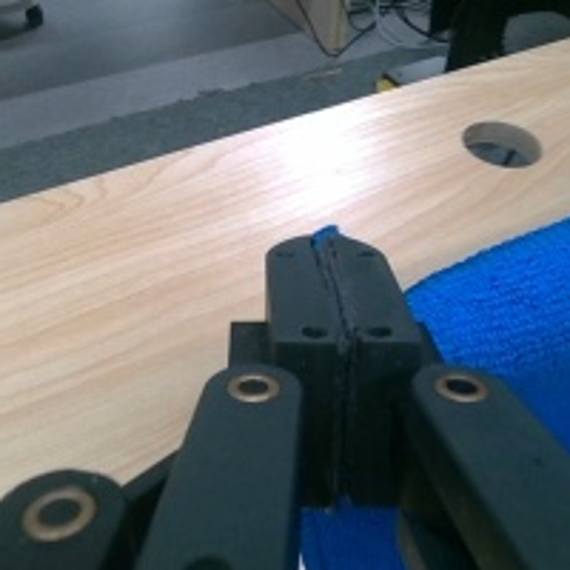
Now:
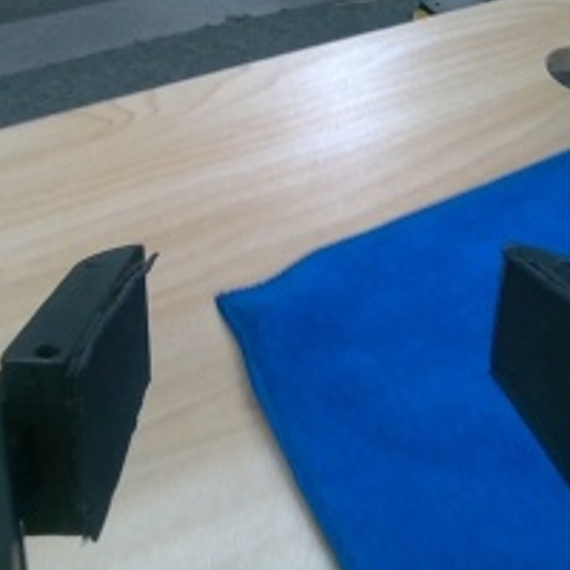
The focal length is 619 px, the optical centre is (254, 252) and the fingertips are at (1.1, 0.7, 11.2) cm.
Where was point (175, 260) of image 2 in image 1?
[115, 332]
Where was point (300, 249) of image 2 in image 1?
[228, 318]
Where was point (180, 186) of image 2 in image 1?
[123, 263]
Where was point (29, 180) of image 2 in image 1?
out of view
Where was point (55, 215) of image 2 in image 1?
[6, 294]
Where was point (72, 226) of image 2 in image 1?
[22, 303]
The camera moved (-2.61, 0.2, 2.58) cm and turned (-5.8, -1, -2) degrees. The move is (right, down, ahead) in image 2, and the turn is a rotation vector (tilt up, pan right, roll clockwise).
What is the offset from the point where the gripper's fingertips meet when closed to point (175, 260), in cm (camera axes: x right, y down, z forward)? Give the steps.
In image 1: (115, 332)
Lens distortion: small
With the camera's turn undone = (115, 332) rotated by (5.8, 1, 2) degrees = (126, 264)
Parallax in x = 126 - 175 = -49 px
Pixels from centre = 126 - 254 = -128 px
Depth = (focal length * move right - pixels from centre * move ahead) / parallax = (619 * (-2.61) - (-128) * 2.58) / (-49) = (-1615.59 - (-330.24)) / (-49) = -1285.35 / (-49) = 26.2 cm
Right of the camera = (x - centre x) * depth / focal length = (175 - 254) * 26.2 / 619 = -3.3 cm
Down from the camera = (y - centre y) * depth / focal length = (260 - 252) * 26.2 / 619 = 0.3 cm
Offset = (right, down, depth) - fingertips = (-3.3, 0.3, 26.2) - (1.1, 0.7, 11.2) = (-4.4, -0.4, 15.0) cm
Would the fingertips close on that exact spot? no
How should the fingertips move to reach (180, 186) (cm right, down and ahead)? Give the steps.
In image 1: (123, 263)
Lens distortion: small
With the camera's turn undone = (123, 263) rotated by (5.8, 1, 2) degrees = (135, 196)
Parallax in x = 135 - 180 = -45 px
Pixels from centre = 135 - 254 = -119 px
Depth = (focal length * move right - pixels from centre * move ahead) / parallax = (619 * (-2.61) - (-119) * 2.58) / (-45) = (-1615.59 - (-307.02)) / (-45) = -1308.57 / (-45) = 29.1 cm
Right of the camera = (x - centre x) * depth / focal length = (180 - 254) * 29.1 / 619 = -3.5 cm
Down from the camera = (y - centre y) * depth / focal length = (186 - 252) * 29.1 / 619 = -3.1 cm
Offset = (right, down, depth) - fingertips = (-3.5, -3.1, 29.1) - (1.1, 0.7, 11.2) = (-4.6, -3.8, 17.9) cm
Would the fingertips close on that exact spot? no
